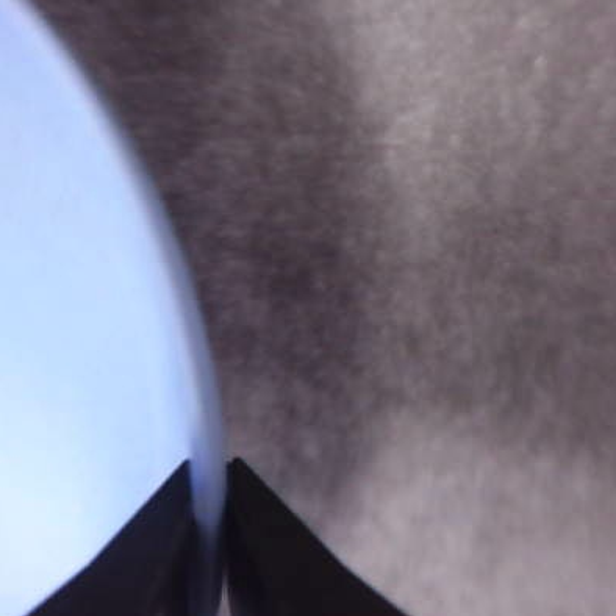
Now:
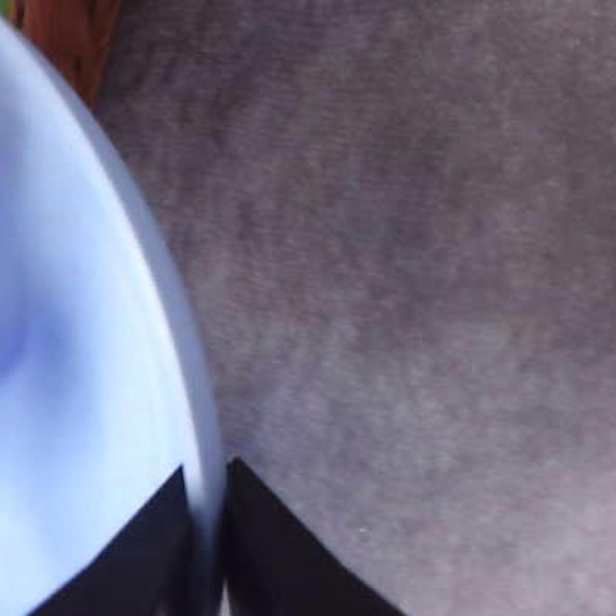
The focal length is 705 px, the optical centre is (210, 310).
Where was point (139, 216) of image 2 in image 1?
moved
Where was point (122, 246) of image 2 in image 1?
moved
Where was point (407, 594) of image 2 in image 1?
out of view
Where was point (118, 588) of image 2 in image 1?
on the gripper
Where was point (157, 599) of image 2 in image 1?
on the gripper
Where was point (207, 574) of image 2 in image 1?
on the gripper
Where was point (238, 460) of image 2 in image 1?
on the gripper
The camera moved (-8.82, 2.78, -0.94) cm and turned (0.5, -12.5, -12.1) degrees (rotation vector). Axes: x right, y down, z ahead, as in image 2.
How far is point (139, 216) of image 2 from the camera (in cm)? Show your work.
Same point in image 1: it moved, so can't triangulate
Depth by eye ≈ 9.9 cm
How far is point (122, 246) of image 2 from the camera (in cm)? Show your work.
Same point in image 1: it moved, so can't triangulate
Depth by eye ≈ 9.7 cm
